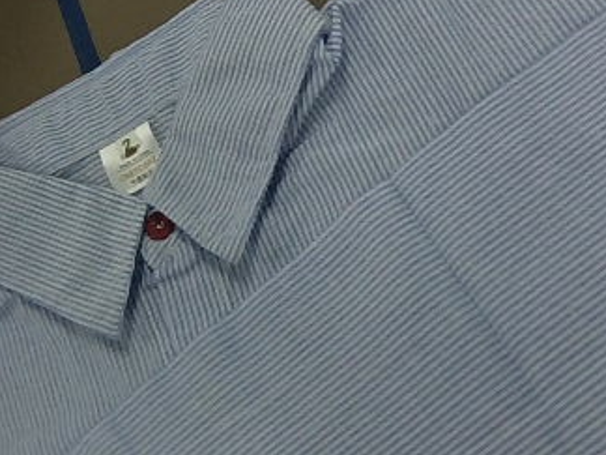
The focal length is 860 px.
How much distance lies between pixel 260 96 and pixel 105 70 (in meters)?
0.082

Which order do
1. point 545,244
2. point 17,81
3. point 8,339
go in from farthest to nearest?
point 17,81
point 8,339
point 545,244

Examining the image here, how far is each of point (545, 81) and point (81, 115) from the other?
0.192m

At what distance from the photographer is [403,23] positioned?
0.320 m

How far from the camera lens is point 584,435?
272 mm

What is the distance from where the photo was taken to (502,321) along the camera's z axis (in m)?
0.287

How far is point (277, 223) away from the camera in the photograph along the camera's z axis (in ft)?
1.061

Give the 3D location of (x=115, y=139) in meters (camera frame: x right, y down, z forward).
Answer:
(-0.078, -0.037, 0.358)

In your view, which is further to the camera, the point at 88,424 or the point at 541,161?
the point at 88,424

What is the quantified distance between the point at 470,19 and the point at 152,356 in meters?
0.173

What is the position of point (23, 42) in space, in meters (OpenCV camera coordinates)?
(-0.129, -0.085, 0.391)

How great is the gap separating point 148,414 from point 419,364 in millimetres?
105

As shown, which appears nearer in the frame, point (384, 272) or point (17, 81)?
point (384, 272)

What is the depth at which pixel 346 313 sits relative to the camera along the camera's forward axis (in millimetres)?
308

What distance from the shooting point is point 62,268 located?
0.351 metres

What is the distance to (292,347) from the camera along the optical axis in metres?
0.313

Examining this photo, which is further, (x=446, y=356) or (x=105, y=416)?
(x=105, y=416)

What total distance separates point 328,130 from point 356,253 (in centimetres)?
5.0

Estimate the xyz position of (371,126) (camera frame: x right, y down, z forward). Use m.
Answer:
(0.026, -0.038, 0.321)

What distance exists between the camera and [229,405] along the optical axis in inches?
12.43

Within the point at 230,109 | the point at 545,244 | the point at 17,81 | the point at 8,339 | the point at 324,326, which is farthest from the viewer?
the point at 17,81

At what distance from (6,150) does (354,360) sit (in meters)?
0.182

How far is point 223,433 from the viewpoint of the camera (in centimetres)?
31.5
